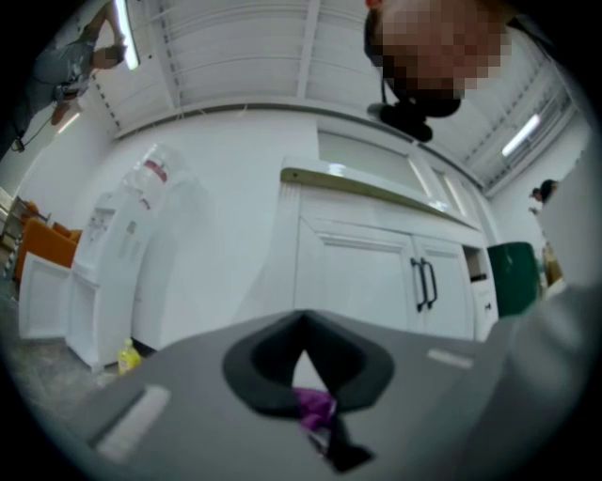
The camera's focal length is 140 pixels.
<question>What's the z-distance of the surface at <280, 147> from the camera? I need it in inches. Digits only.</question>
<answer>45.5</answer>
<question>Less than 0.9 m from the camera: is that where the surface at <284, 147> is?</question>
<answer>no</answer>
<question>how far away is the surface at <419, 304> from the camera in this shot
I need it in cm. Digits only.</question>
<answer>23.7</answer>
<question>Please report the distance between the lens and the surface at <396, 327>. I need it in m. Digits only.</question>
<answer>0.221</answer>
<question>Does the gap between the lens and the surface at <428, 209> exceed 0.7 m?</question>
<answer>no</answer>
